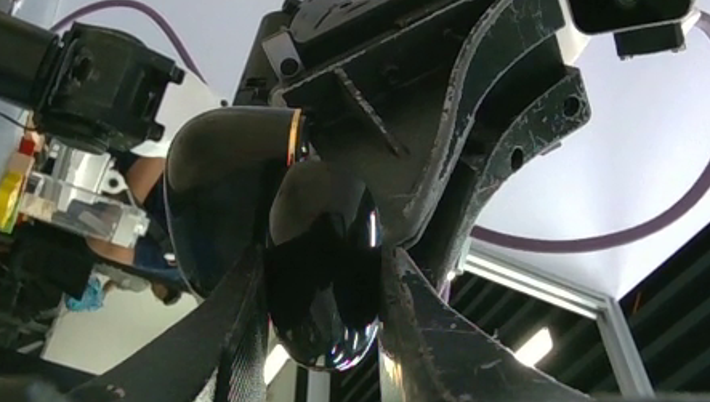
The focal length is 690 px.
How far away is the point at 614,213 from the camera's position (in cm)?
102.0

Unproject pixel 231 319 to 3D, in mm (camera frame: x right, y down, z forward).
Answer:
(-18, 17, 102)

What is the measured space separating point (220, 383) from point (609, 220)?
3.352 ft

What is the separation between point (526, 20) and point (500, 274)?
0.929 metres

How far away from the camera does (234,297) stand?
11.2 cm

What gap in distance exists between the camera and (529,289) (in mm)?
1137

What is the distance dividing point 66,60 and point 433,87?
1.168ft

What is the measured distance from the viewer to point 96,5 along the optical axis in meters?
0.786

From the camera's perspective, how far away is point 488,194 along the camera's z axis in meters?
0.213

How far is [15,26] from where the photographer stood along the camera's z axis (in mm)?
481

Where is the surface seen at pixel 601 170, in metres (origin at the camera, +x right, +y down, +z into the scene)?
(0.339, -0.043, 0.967)

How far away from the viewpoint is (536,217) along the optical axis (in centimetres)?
102.5

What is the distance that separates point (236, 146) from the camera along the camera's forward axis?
5.57 inches

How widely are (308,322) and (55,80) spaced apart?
418mm

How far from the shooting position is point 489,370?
8.6 centimetres

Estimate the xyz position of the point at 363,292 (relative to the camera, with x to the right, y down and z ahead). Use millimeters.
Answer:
(1, 18, 135)

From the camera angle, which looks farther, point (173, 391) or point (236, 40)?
point (236, 40)

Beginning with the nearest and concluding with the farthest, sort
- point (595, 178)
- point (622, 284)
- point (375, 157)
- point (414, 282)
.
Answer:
1. point (414, 282)
2. point (375, 157)
3. point (595, 178)
4. point (622, 284)

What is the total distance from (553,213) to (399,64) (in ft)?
2.766

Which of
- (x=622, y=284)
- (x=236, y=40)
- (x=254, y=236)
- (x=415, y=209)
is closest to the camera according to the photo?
(x=254, y=236)

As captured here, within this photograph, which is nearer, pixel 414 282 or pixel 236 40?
pixel 414 282

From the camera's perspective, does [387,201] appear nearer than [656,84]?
Yes

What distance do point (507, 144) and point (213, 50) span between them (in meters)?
0.683
